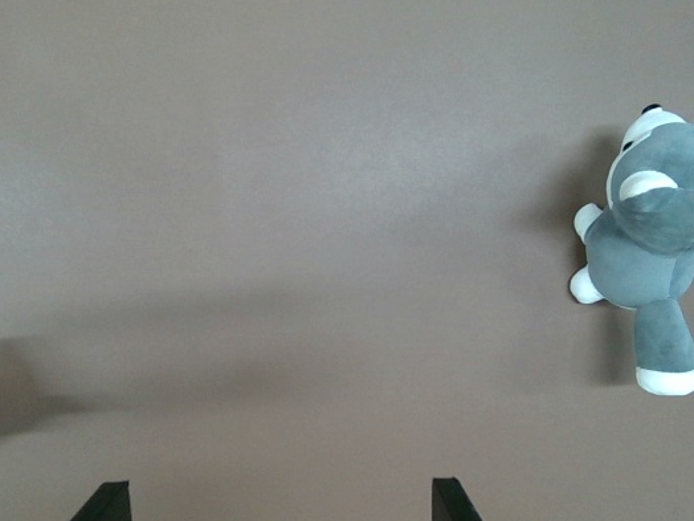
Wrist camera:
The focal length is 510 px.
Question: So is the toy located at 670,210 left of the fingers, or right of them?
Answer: right

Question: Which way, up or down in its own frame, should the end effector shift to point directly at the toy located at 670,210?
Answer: up

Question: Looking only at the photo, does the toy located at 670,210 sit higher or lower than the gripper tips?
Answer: higher

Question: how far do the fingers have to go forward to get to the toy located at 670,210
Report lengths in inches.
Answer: 11.0

